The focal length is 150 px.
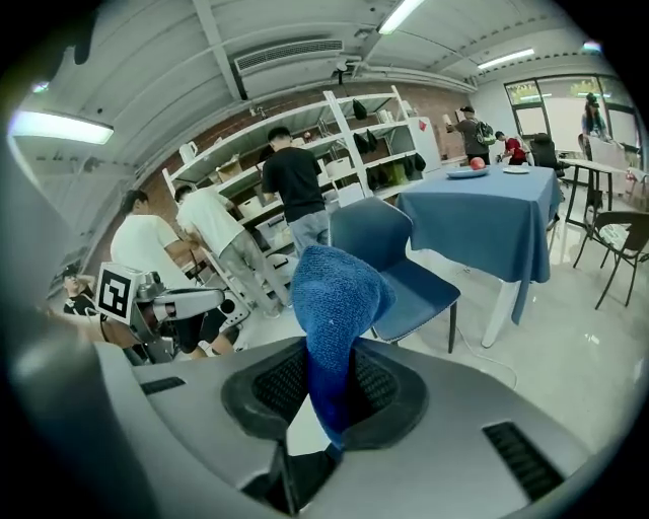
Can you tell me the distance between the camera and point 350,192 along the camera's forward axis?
1613 millimetres

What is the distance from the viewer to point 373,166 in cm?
168.4

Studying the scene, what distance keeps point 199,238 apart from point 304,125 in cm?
189.6

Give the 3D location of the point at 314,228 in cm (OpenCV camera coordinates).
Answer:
(-10.0, -26.1, 119.5)

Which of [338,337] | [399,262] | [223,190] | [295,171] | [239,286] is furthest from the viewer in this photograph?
[239,286]

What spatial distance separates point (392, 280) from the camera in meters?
0.722

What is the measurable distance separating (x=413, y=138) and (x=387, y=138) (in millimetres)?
527

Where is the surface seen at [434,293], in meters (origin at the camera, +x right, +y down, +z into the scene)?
(0.451, 0.135, 0.562)

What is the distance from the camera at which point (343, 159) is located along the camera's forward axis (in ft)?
5.000

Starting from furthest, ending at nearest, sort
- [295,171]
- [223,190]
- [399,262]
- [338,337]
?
[223,190] → [295,171] → [399,262] → [338,337]

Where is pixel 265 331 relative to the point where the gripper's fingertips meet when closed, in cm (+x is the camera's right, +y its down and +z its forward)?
(-63.0, 67.0, 131.5)

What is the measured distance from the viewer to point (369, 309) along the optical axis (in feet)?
0.314

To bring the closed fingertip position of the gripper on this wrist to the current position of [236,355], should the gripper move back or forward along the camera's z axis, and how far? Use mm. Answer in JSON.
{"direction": "back", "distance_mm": 41}

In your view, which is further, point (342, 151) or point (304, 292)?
point (342, 151)

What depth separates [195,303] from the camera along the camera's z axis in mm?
177

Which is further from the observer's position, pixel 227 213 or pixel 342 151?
pixel 342 151

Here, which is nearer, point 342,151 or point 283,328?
point 283,328

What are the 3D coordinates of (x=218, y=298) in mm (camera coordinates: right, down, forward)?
(-171, 58, 208)

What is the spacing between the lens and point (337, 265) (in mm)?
106

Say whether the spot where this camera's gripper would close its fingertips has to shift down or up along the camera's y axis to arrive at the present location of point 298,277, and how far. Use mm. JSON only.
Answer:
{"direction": "up", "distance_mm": 42}

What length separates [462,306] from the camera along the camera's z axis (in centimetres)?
82.3

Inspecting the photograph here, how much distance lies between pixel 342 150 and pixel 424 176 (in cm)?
126.2

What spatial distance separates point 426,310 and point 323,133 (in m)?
2.452

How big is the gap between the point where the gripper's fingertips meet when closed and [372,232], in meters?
0.703

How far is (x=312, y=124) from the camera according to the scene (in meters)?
1.684

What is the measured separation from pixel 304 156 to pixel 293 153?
0.091m

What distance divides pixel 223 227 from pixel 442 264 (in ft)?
6.371
